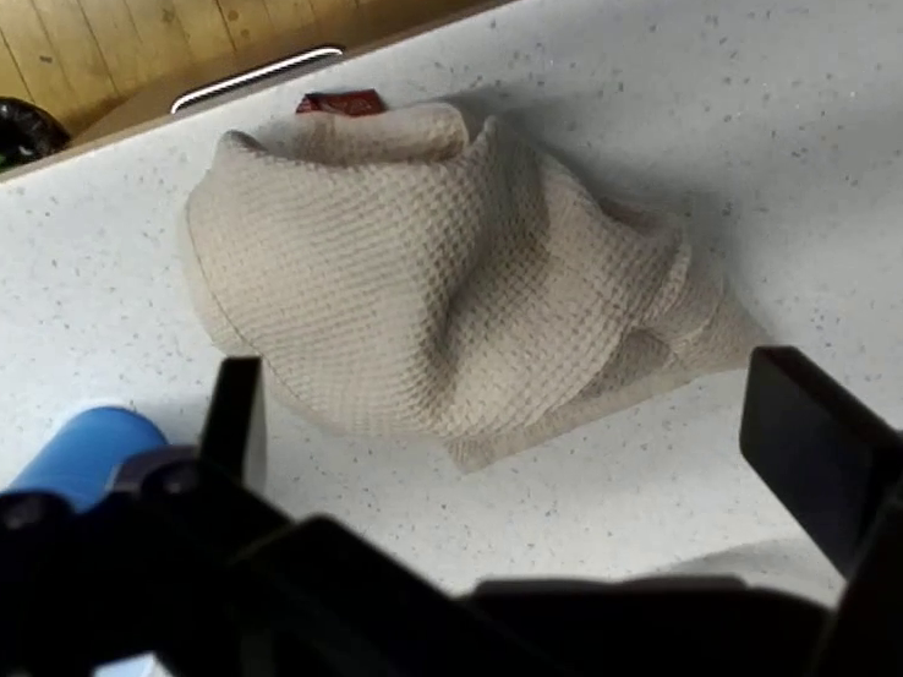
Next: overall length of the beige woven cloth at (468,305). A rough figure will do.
Around 8in.
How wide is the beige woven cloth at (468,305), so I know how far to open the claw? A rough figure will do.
Around 5in.
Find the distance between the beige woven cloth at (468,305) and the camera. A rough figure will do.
Around 13in.
